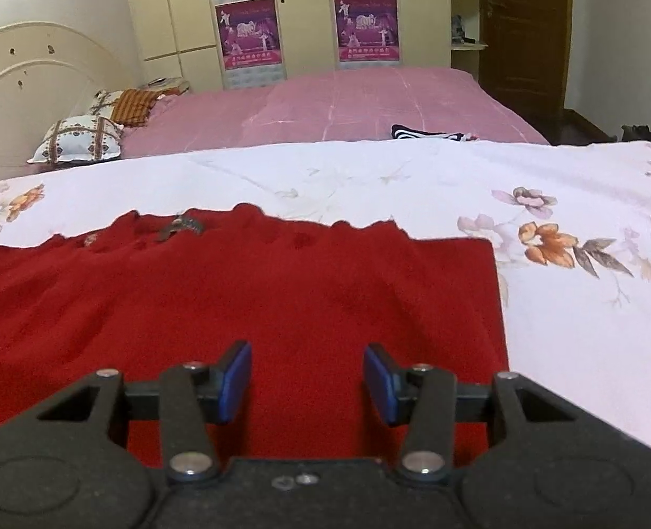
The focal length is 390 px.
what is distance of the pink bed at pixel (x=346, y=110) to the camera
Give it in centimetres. 123.9 centimetres.
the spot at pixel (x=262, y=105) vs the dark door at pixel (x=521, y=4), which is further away The dark door at pixel (x=521, y=4).
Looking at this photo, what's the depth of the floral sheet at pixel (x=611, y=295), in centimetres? 22.3 centimetres.
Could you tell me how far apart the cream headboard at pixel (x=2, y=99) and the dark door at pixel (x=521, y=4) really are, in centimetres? 329.4 centimetres.
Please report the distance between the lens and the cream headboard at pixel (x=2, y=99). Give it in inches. 42.4 inches.
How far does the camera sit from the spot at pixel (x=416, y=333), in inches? 7.3 inches.
